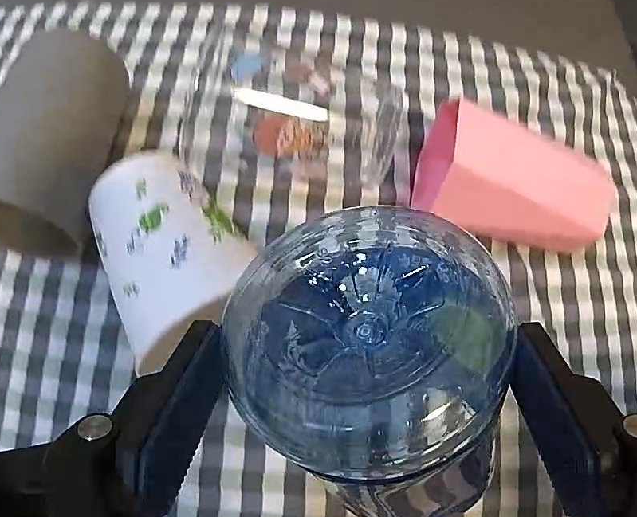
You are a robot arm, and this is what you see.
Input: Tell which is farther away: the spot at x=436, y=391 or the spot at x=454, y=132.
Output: spot at x=454, y=132
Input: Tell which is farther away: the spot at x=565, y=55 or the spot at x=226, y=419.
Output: spot at x=565, y=55
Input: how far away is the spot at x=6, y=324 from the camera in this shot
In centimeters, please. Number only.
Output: 21.4
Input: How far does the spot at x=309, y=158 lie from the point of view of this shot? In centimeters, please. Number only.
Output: 21.8
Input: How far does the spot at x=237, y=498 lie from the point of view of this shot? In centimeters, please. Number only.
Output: 20.1
